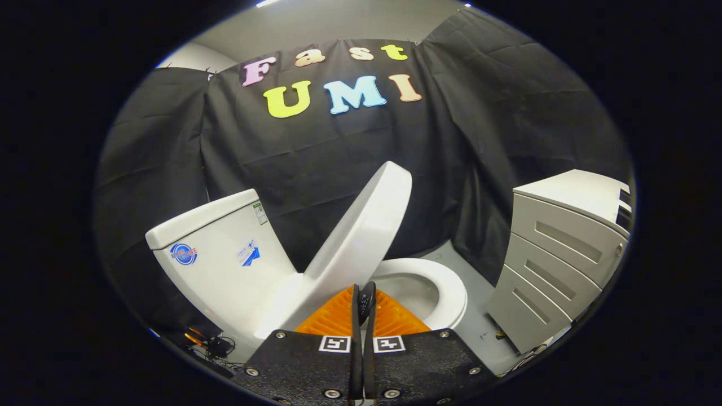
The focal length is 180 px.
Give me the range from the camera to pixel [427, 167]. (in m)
1.054 metres.
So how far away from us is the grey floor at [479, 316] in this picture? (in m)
0.471 metres.
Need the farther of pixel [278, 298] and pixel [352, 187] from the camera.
Pixel [352, 187].
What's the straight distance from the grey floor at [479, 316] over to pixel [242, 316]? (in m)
0.729 metres.
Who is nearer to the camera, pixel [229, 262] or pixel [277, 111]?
Pixel [229, 262].
